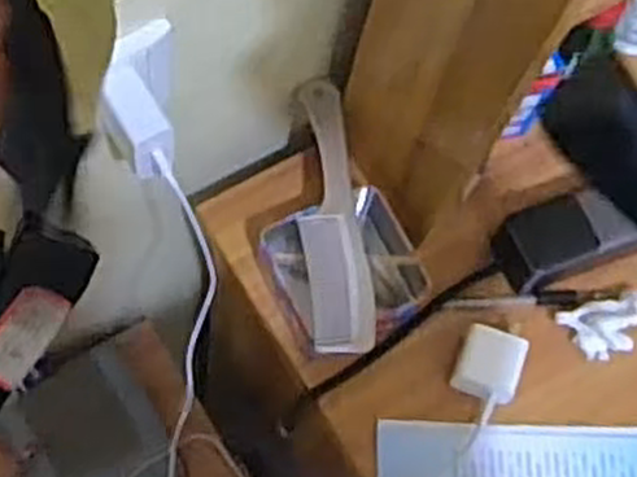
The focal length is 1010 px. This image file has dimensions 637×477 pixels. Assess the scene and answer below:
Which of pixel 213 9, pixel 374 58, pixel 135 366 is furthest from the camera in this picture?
pixel 135 366

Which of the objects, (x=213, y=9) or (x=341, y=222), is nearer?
(x=213, y=9)

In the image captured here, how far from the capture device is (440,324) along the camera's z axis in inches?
31.18

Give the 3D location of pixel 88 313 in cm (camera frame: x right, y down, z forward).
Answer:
(-23.0, 7.4, 99.9)

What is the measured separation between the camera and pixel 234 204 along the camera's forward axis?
82.0 centimetres

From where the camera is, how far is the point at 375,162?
825 mm

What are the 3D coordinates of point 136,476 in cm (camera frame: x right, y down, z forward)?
(-17.7, 23.4, 97.3)

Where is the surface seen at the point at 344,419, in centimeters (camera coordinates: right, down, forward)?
(2.0, 13.6, 76.8)

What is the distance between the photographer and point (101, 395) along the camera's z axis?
994 millimetres

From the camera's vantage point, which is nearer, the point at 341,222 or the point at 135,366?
the point at 341,222

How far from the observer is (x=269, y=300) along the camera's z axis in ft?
2.592

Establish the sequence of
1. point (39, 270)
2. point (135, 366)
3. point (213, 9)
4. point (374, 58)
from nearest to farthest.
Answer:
1. point (39, 270)
2. point (213, 9)
3. point (374, 58)
4. point (135, 366)

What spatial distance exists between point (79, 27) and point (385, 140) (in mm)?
502

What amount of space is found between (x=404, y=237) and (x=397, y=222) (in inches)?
0.61

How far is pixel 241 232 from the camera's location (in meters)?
0.811

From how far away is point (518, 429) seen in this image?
766 mm

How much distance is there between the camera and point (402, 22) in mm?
692

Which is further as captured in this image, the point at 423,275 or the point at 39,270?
the point at 423,275

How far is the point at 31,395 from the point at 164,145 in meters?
0.456

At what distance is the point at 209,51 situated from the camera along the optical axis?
2.259 feet

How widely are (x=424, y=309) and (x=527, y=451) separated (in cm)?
12.7

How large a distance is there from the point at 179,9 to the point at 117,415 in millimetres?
485

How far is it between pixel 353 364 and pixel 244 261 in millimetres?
120
